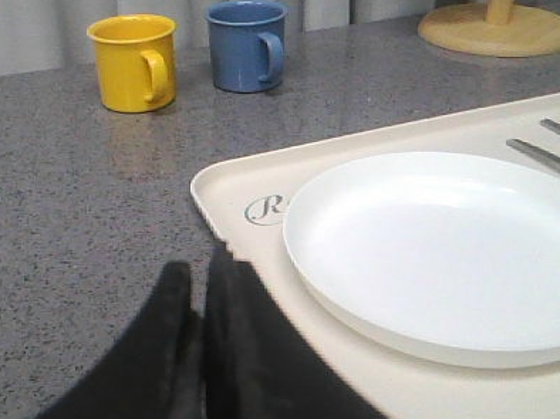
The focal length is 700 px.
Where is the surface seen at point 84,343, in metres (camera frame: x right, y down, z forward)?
(-0.098, 0.067, 0.349)

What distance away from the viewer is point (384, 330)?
337 mm

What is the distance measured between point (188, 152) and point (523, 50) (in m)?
0.36

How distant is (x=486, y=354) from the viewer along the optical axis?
32.5 cm

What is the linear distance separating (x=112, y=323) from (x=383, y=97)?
13.71 inches

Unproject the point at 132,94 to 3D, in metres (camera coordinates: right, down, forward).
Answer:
(-0.125, -0.098, 0.581)

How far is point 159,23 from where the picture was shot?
600mm

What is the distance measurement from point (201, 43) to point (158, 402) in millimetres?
708

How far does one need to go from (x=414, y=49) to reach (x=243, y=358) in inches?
26.71

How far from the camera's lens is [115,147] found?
53.6 centimetres

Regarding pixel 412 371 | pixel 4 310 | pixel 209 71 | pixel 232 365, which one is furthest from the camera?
pixel 209 71

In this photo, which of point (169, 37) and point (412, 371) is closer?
point (412, 371)

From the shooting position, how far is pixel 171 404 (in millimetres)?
78

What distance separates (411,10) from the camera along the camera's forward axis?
0.82m

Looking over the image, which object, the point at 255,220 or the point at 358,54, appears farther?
the point at 358,54

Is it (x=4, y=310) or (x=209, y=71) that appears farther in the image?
(x=209, y=71)

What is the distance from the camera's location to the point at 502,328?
1.170 feet

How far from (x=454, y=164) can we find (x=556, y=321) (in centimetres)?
13.9

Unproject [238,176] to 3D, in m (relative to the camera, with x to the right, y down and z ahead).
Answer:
(-0.029, -0.023, 0.487)

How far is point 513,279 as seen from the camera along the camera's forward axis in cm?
39.0

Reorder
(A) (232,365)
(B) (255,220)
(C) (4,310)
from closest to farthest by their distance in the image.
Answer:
1. (A) (232,365)
2. (C) (4,310)
3. (B) (255,220)

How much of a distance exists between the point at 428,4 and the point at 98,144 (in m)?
0.46

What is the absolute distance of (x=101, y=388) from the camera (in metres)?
0.08
